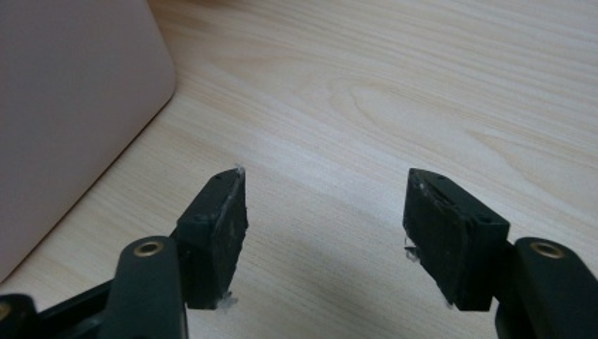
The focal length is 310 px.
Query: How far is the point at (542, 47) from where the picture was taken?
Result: ~20.1 centimeters
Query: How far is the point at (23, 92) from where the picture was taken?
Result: ~10.4 centimeters
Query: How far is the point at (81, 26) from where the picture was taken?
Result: ~11.2 centimeters
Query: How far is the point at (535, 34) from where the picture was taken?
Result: ~20.7 centimeters
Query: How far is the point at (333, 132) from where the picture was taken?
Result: ~16.7 centimeters
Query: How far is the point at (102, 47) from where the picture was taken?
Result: ~12.2 centimeters
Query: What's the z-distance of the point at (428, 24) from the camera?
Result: ~21.0 centimeters
